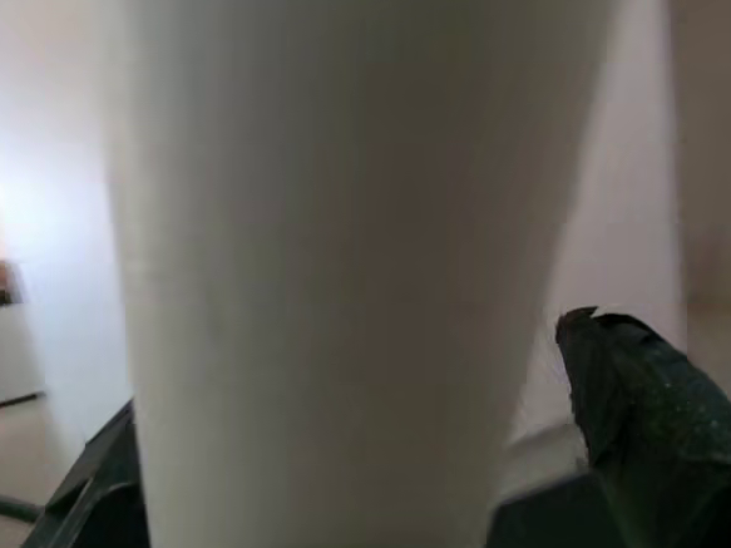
- What's the depth of the leg near (342, 271) in this frame? Answer in a sentence.
- Its depth is about 4.8 centimetres.
- How far is the surface at (672, 457) from where the picture was taken? Answer in a sentence.
- It's 6.2 centimetres away.
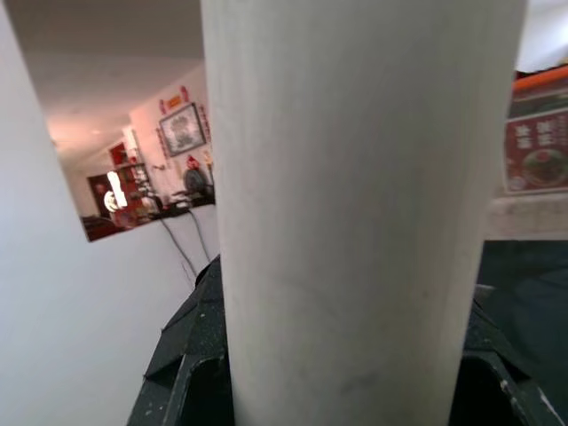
- What's the depth of the surface at (262, 205) in this frame? Answer in a sentence.
- Its depth is about 5.1 centimetres.
- How far is the leg near (346, 177) from where the picture was taken? Answer in a sentence.
- It's 4.7 centimetres away.
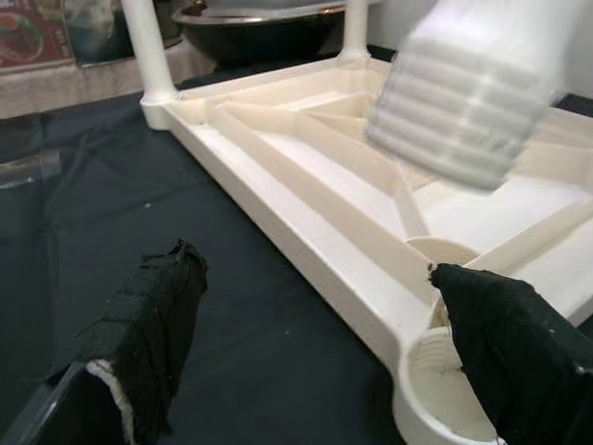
- What's the depth of the surface at (148, 26) in this frame? Answer in a sentence.
- Its depth is about 43.4 centimetres.
- How far is the surface at (418, 254) from where the picture was taken? Answer in a sentence.
- It's 22.3 centimetres away.
